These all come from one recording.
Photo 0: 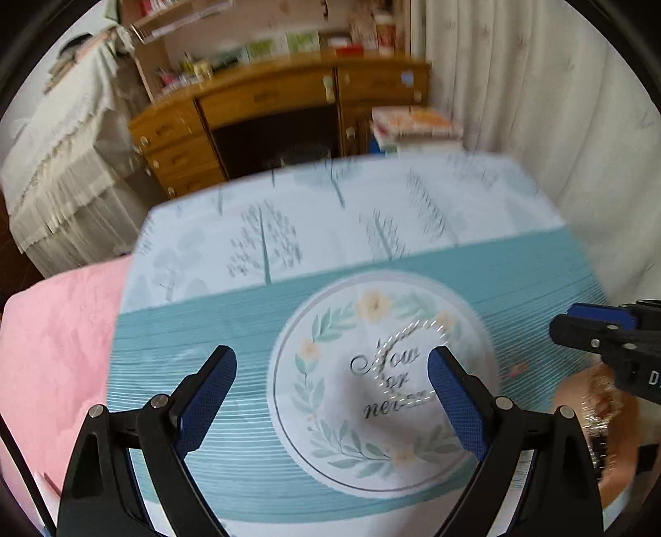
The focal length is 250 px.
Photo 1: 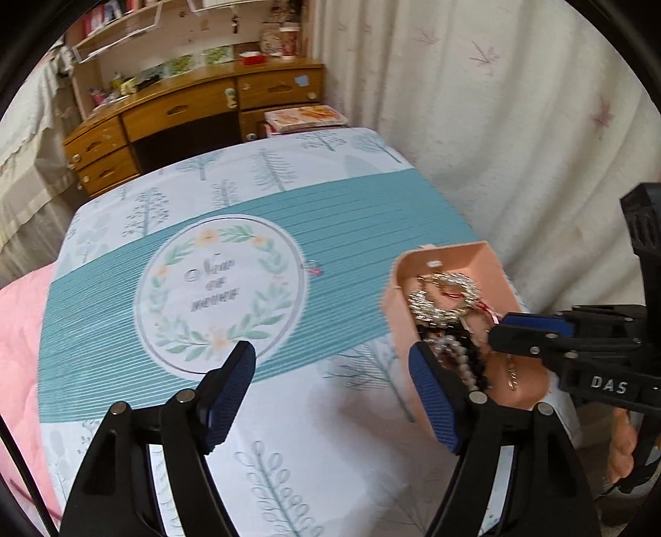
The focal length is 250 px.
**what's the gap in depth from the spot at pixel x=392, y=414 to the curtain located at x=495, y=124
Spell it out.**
eleven centimetres

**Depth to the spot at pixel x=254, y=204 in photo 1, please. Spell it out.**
thirty-two centimetres

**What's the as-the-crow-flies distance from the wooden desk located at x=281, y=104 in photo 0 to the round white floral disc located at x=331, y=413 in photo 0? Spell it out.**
ninety-two centimetres

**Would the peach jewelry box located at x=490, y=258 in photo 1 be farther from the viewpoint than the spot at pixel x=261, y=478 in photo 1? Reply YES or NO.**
YES

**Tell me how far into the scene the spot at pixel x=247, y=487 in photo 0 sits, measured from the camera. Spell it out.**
fifteen centimetres

